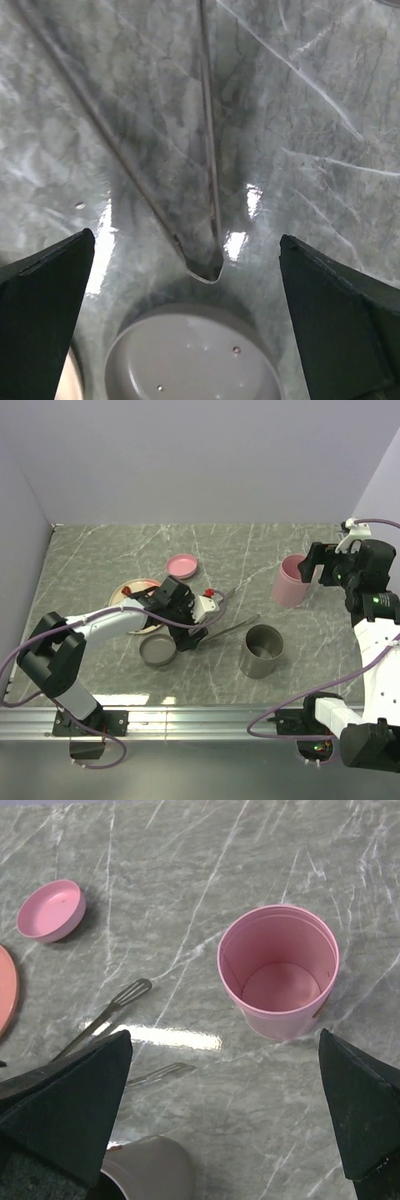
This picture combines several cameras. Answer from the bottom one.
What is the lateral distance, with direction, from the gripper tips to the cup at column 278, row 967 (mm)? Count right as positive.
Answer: +62
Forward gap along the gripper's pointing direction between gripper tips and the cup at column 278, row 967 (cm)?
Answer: 23.2
